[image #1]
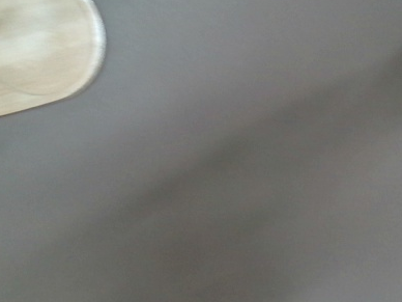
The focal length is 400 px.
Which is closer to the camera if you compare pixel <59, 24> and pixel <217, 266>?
Pixel <59, 24> is nearer the lens.

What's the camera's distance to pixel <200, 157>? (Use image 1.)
Somewhere near 49.2 centimetres.

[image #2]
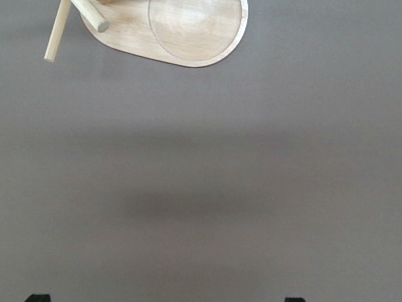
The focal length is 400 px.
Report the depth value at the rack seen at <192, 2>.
The camera is 50.2 centimetres from the rack seen at <192, 2>.

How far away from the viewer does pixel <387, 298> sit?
Approximately 60.9 centimetres.

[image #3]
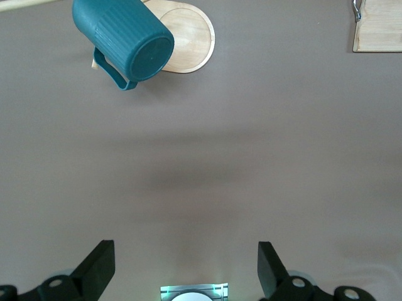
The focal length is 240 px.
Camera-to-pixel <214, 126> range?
I'd say 57.0 centimetres.

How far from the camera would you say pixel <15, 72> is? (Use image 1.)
Roughly 44.4 centimetres from the viewpoint.

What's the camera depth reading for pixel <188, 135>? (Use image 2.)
The camera is 54.4 centimetres from pixel <188, 135>.

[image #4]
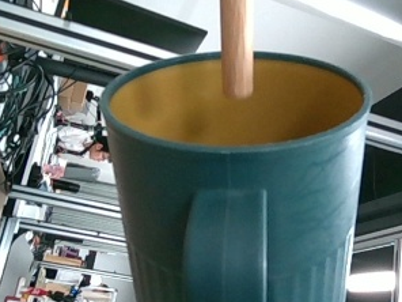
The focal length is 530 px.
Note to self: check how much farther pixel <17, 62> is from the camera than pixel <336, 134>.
Pixel <17, 62> is 107.4 centimetres farther back.

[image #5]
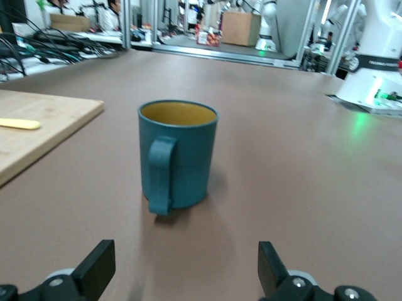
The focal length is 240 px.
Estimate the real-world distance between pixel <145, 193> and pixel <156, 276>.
It comes to 9.3 centimetres.

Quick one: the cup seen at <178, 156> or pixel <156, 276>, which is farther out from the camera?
The cup seen at <178, 156>, by depth.

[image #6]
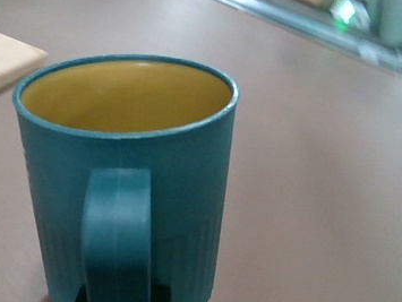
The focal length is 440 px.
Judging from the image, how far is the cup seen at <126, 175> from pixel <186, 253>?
Straight line: 4.4 centimetres.

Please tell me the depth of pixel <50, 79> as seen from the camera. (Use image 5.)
Around 66.5 centimetres.

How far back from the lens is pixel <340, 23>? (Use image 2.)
Somewhere near 51.5 centimetres.

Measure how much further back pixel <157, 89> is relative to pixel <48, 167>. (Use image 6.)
4.9 centimetres more distance.

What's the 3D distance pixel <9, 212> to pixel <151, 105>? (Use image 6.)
approx 11.4 centimetres

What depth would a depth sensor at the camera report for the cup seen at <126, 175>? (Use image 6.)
Maybe 12.4 centimetres.

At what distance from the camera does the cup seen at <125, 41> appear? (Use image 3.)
Roughly 25.8 centimetres from the viewpoint.

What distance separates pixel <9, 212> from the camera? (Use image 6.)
It's 23.5 centimetres away.

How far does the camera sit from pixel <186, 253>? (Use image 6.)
That's 15.4 centimetres.

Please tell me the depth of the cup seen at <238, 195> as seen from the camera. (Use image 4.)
The cup seen at <238, 195> sits about 11.7 centimetres away.

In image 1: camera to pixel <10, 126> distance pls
It's about 45.7 centimetres away.

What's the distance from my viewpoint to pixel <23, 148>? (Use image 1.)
Somewhere near 46.3 centimetres.

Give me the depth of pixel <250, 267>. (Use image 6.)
About 27.8 centimetres.

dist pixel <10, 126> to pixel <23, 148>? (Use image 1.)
Around 2.7 centimetres.

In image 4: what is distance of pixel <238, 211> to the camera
11.4 centimetres, roughly.

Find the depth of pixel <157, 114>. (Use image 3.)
It's roughly 55.5 centimetres from the lens.

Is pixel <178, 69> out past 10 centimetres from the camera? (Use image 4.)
yes

